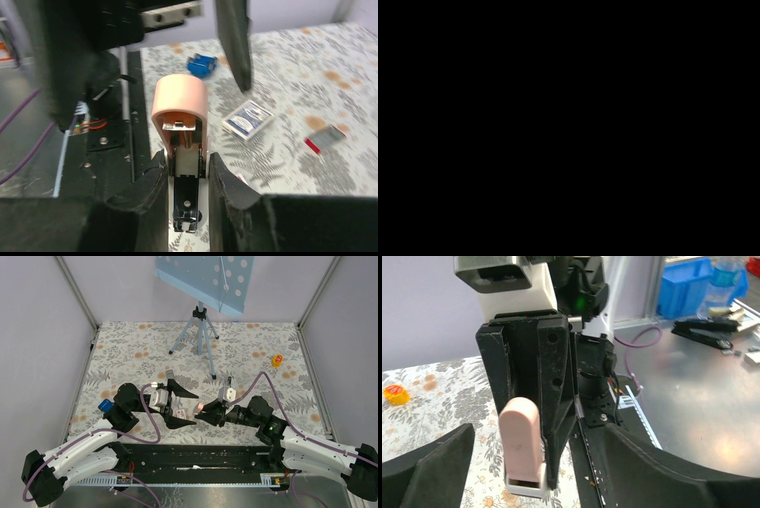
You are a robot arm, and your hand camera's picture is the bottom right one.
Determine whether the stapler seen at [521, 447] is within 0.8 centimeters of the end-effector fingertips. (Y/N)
N
